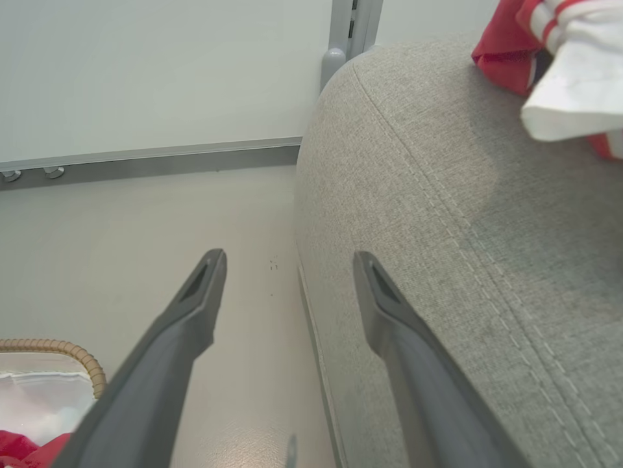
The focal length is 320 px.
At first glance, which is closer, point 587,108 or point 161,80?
point 587,108

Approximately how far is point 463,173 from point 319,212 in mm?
117

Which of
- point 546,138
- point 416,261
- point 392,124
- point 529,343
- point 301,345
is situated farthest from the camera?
point 301,345

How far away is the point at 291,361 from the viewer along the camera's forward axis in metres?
0.420

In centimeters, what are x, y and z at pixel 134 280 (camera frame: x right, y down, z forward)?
(-28.1, 7.4, 47.7)

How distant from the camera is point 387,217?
18.4cm

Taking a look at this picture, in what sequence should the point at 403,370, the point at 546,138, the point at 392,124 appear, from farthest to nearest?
the point at 392,124
the point at 546,138
the point at 403,370

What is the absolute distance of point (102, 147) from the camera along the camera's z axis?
21.51 inches

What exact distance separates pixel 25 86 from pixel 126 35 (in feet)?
0.621

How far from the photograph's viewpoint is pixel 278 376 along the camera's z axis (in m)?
0.407

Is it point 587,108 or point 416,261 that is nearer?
point 587,108

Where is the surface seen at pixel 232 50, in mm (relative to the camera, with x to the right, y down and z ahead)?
(-124, -287, 482)

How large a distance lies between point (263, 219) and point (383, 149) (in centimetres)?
39.6

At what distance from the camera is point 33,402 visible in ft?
1.004

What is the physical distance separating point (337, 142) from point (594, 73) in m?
0.165

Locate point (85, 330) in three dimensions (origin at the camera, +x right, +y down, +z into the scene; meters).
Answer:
(-0.322, 0.139, 0.419)

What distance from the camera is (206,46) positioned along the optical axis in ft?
1.539

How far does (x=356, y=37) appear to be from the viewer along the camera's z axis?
514mm

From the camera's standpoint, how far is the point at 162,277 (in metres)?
0.484

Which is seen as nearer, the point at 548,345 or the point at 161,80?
the point at 548,345

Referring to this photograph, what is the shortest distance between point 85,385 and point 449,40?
44.9 centimetres

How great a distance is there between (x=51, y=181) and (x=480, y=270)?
2.575 ft

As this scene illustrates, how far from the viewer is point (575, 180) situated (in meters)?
0.147
